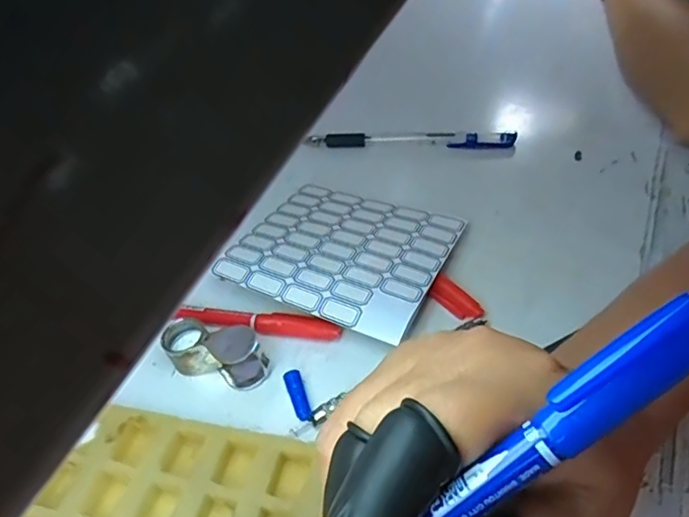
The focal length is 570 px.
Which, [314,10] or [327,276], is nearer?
[327,276]

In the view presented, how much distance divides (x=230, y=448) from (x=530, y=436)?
0.575 feet

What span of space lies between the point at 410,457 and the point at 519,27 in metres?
0.653

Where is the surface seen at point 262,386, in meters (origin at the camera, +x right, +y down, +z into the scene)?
(-0.043, 0.068, 0.303)

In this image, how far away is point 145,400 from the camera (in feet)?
1.004

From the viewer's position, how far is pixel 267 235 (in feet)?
1.157

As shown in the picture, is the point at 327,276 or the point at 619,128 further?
the point at 619,128

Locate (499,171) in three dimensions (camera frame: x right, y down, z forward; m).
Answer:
(0.109, -0.062, 0.403)

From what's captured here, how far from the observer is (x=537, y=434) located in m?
0.122

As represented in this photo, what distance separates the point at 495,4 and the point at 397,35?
0.503 ft

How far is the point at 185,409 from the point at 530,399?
0.217 metres

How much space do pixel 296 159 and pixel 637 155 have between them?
24.3 cm

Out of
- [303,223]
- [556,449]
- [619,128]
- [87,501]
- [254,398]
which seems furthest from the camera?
[619,128]

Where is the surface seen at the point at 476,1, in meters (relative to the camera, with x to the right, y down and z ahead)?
(0.154, -0.299, 0.664)

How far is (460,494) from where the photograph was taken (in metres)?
0.126

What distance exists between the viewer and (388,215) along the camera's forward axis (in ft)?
1.196

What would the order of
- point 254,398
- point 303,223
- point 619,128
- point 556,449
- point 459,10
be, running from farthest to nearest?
point 459,10
point 619,128
point 303,223
point 254,398
point 556,449

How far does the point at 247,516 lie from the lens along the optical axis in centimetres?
24.2

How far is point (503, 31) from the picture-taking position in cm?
67.9

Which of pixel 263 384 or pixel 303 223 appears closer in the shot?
pixel 263 384

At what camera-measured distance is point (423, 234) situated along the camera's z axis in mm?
347

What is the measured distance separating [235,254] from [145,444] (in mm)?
116

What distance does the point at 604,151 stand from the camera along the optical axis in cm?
40.3
